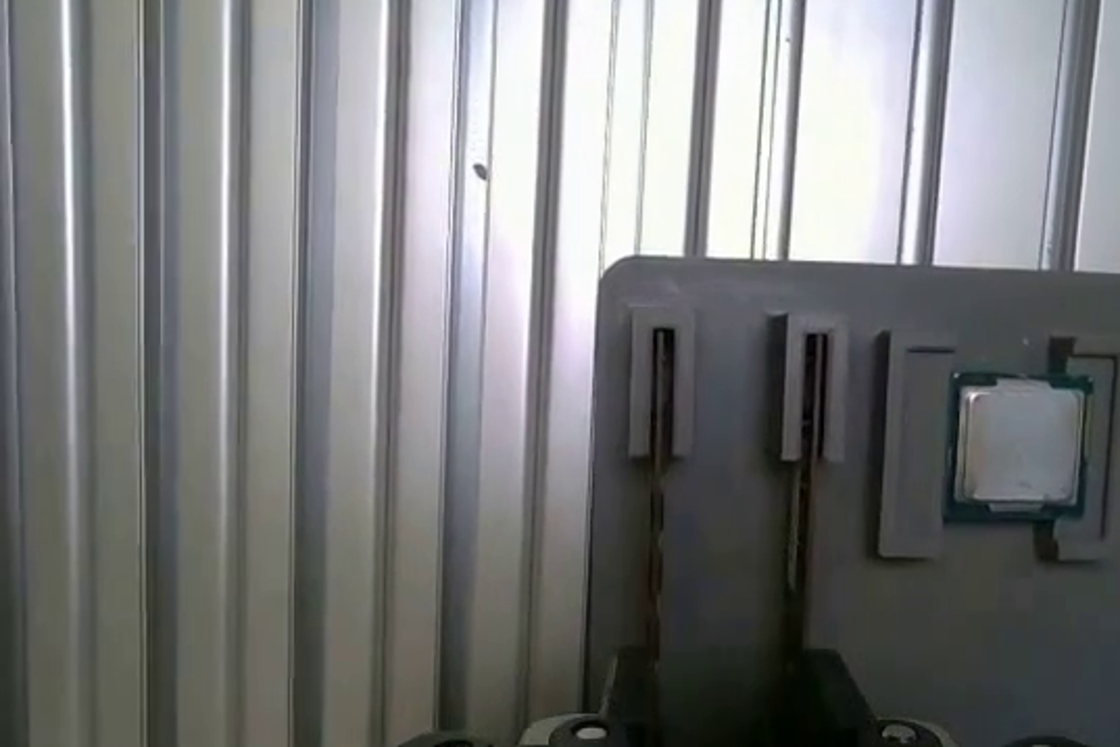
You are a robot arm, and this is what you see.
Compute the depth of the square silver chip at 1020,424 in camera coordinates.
The square silver chip at 1020,424 sits about 20.6 cm away.
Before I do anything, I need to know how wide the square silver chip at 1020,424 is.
About 3.3 cm across.
